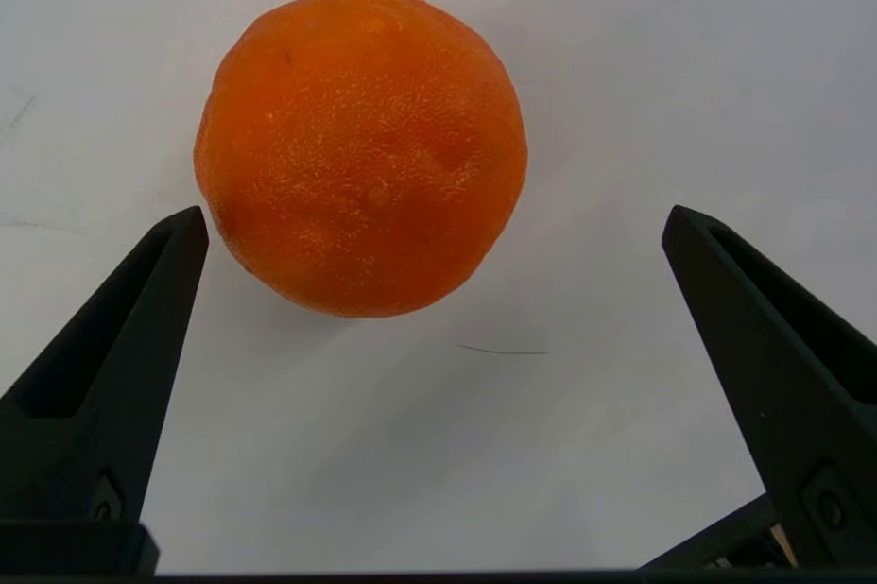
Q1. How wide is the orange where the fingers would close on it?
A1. 6.6 centimetres

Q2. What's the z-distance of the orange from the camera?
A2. 11.1 centimetres

